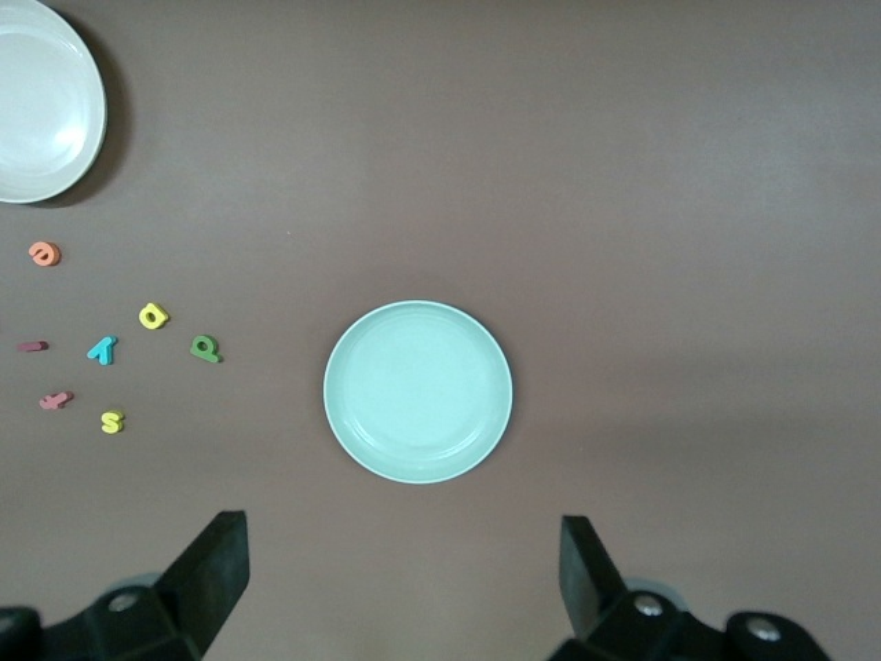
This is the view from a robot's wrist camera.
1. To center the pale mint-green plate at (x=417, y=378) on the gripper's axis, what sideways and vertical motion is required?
0.014m left and 0.037m down
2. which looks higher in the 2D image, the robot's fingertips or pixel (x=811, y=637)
the robot's fingertips
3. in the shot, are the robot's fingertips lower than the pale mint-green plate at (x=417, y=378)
yes
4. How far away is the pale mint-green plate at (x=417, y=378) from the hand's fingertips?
about 0.414m
